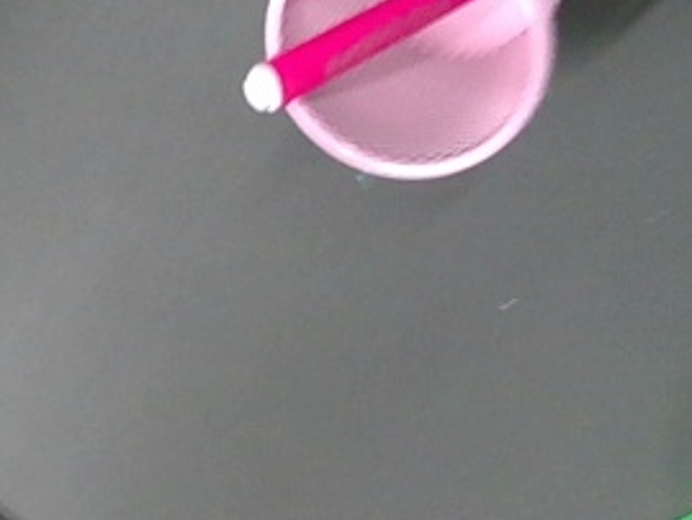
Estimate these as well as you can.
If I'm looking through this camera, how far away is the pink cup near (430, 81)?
Roughly 15.1 inches from the viewpoint.
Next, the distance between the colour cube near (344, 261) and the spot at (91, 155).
I'd need a view that shows the colour cube, and this one doesn't.
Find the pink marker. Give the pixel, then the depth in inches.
(379, 37), 12.9 inches
